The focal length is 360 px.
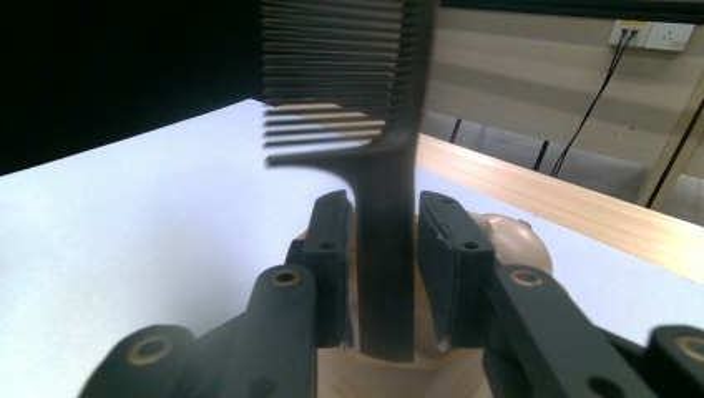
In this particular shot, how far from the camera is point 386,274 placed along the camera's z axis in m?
0.087

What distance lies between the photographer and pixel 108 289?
0.730 feet

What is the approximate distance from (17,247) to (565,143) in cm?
143.6

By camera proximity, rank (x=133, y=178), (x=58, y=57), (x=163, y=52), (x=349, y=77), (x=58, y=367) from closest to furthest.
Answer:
1. (x=349, y=77)
2. (x=58, y=367)
3. (x=133, y=178)
4. (x=58, y=57)
5. (x=163, y=52)

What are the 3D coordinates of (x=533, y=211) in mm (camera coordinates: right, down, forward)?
(153, 11, 302)

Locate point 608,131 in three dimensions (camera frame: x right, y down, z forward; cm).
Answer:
(83.2, -21.5, 115.9)

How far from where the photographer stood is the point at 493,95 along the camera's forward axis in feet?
4.507

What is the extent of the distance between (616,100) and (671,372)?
4.422ft

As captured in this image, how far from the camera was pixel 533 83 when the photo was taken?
49.26 inches

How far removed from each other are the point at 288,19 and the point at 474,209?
219mm

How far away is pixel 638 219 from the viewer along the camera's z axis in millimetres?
287

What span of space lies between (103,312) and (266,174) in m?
0.165

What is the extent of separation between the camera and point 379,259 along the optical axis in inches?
3.43

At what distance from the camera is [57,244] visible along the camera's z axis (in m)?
0.260

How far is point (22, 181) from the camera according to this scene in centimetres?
34.2

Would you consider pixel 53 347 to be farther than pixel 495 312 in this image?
Yes

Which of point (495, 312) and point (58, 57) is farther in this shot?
point (58, 57)

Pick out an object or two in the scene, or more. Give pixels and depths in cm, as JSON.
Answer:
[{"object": "cup", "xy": [366, 377], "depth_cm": 8.3}, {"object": "handle", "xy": [382, 249], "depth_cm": 8.7}]
